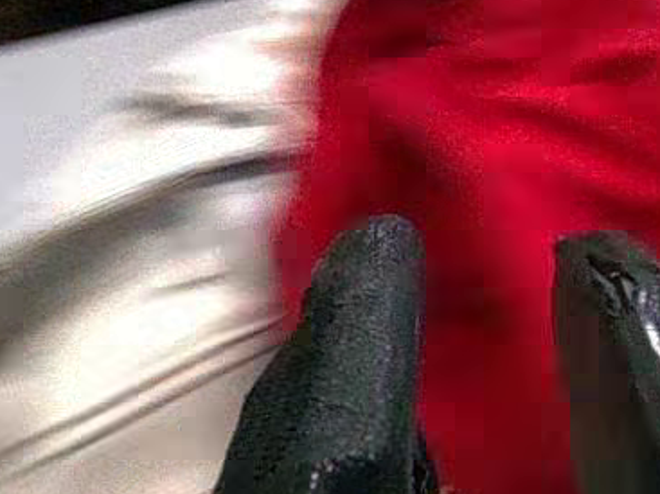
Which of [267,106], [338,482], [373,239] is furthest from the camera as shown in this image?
[267,106]

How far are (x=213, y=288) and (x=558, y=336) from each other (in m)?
0.143

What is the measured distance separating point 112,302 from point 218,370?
46 millimetres

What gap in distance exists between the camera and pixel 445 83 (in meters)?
0.239

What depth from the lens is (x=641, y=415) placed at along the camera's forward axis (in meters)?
0.063

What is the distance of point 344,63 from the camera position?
0.261 m

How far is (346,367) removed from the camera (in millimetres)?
68

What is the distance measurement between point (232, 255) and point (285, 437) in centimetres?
16.4

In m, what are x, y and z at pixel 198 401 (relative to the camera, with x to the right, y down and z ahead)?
(-0.033, 0.040, 0.201)

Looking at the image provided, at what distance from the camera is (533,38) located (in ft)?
0.861

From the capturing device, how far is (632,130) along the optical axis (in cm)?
20.4

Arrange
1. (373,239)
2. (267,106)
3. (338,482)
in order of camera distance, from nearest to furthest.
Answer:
(338,482)
(373,239)
(267,106)

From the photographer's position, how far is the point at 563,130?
0.701 ft

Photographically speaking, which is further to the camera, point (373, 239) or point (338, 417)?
point (373, 239)

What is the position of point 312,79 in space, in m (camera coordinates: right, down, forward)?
(-0.006, -0.061, 0.267)

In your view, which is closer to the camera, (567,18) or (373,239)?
(373,239)

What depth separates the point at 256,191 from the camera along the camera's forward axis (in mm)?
240

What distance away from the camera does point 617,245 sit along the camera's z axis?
0.270ft

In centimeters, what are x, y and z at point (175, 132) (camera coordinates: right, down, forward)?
(-5.3, -4.0, 26.2)

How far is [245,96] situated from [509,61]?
3.79 inches

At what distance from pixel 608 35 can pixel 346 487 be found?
0.238 m
